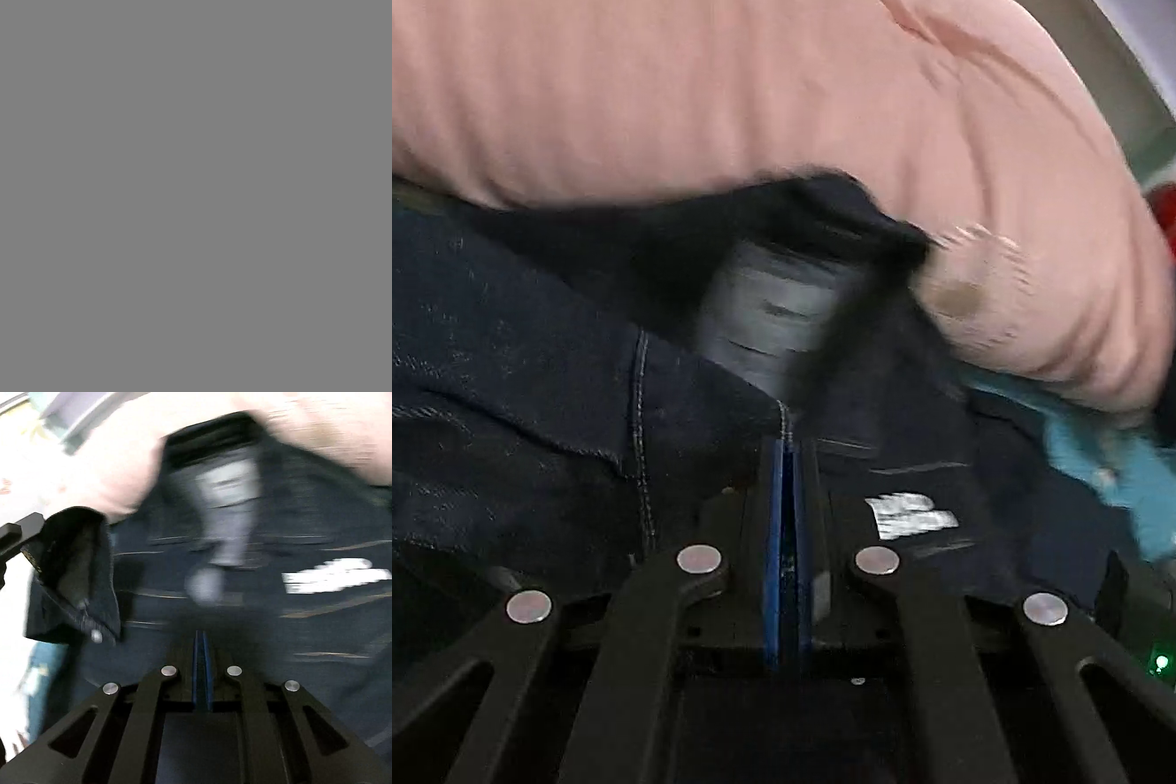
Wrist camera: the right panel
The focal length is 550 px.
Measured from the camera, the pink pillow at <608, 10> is 18.6 centimetres away.
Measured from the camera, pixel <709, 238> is 23.9 centimetres away.
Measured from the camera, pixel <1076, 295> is 38.9 centimetres away.
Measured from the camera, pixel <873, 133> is 27.2 centimetres away.
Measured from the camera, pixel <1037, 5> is 67.9 centimetres away.
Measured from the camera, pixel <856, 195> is 25.3 centimetres away.
